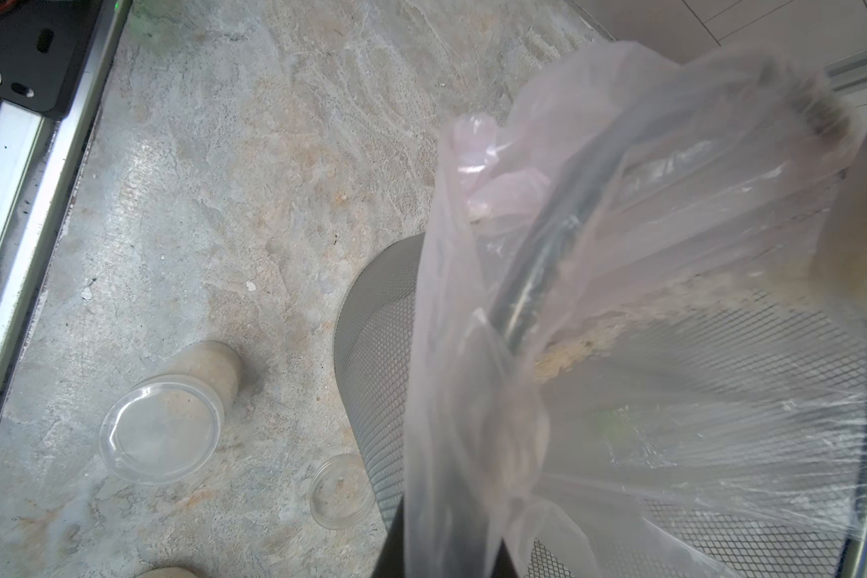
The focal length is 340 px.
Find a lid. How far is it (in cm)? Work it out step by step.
Position in the image: (162, 423)
Endpoints: (132, 390), (193, 471)
Apparent size = √((193 − 132)² + (471 − 390)²) = 101 px
Physical size ≈ 5.5 cm
Distance from the camera = focal length × physical size / apparent size = 340 × 5.5 / 101 = 18.5 cm
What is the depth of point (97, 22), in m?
0.255
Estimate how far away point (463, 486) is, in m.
0.074
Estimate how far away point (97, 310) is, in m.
0.267
